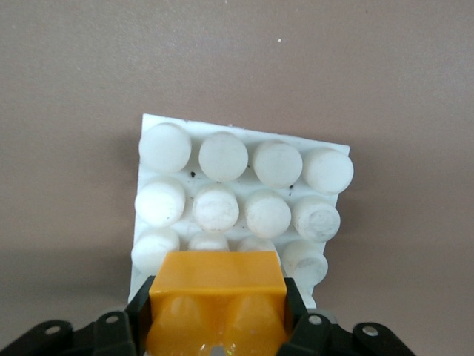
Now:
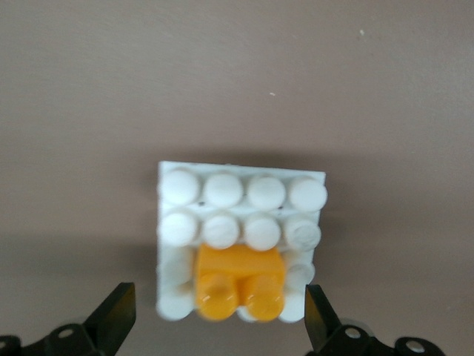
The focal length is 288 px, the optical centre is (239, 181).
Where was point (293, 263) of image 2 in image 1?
[304, 256]
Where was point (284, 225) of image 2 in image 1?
[296, 207]
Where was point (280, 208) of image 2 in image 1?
[292, 186]
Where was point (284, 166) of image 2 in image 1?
[300, 134]
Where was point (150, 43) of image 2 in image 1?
out of view
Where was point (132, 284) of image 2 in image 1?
on the gripper
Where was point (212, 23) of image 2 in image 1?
out of view
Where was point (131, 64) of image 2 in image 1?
out of view
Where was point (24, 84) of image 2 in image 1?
out of view
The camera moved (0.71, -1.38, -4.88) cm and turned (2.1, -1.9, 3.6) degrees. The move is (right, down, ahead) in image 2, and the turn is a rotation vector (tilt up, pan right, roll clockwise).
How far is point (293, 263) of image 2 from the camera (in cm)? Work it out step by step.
In image 1: (304, 256)
Lens distortion: small
Without the rotation = (304, 256) rotated by (-2.1, 1.9, -3.6) degrees = (320, 263)
Parallax in x = 320 − 293 = 27 px
Pixels from centre = 320 − 239 = 81 px
Depth = (focal length × move right − pixels from centre × move ahead) ÷ parallax = (288 × 0.71 − 81 × (-4.88)) ÷ 27 = (204.48 − (-395.28)) ÷ 27 = 599.76 ÷ 27 = 22.2 cm
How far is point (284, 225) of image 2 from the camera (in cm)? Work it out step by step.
In image 1: (296, 207)
Lens distortion: small
Without the rotation = (296, 207) rotated by (-2.1, 1.9, -3.6) degrees = (308, 214)
Parallax in x = 308 − 284 = 24 px
Pixels from centre = 308 − 239 = 69 px
Depth = (focal length × move right − pixels from centre × move ahead) ÷ parallax = (288 × 0.71 − 69 × (-4.88)) ÷ 24 = (204.48 − (-336.72)) ÷ 24 = 541.2 ÷ 24 = 22.6 cm
